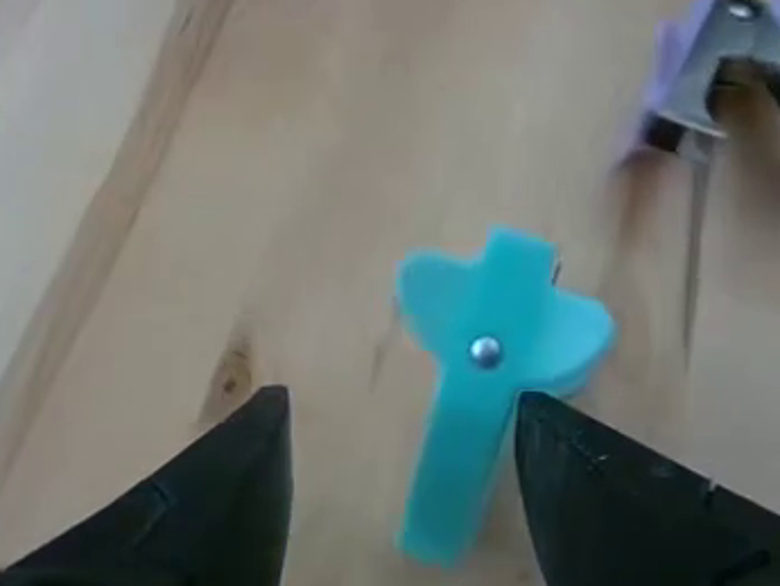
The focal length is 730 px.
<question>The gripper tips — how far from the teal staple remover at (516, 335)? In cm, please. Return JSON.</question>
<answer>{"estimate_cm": 2.5}</answer>
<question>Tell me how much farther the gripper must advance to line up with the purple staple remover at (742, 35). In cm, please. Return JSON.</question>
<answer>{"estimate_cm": 6.8}</answer>
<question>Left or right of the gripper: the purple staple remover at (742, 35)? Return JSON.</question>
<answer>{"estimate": "right"}</answer>
